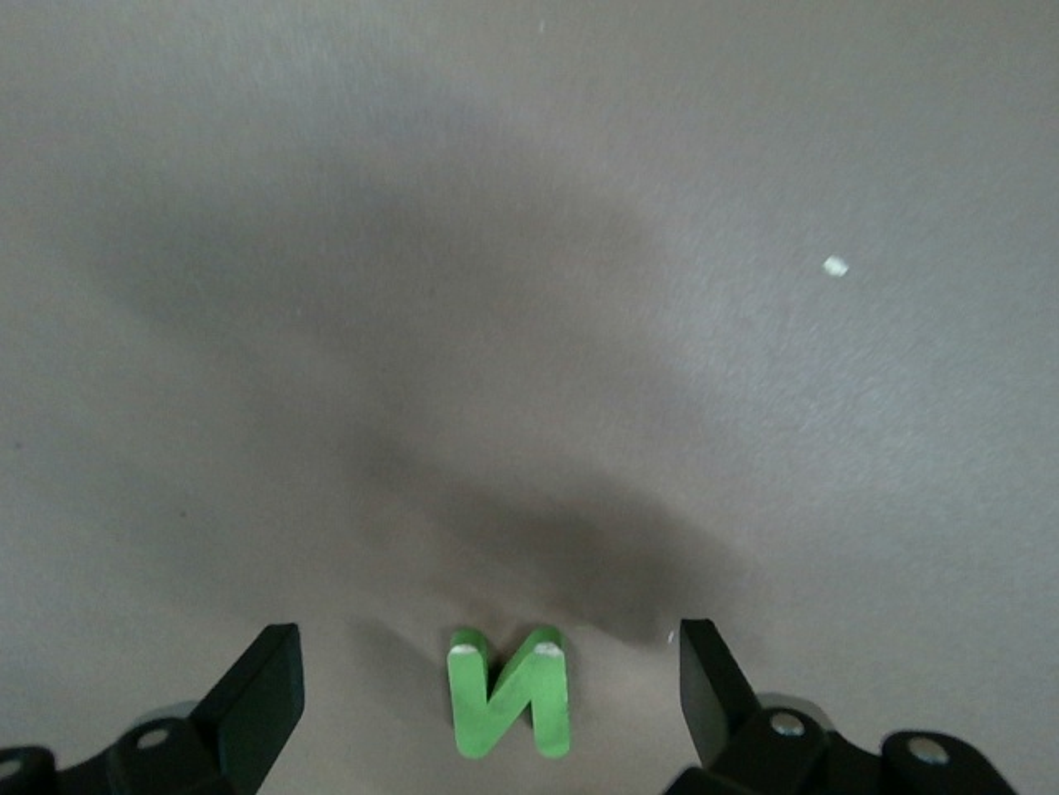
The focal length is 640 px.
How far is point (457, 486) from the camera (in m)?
0.159
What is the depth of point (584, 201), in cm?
14.5
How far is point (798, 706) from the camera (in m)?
0.159
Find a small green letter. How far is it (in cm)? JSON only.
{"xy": [531, 683], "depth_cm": 16.0}
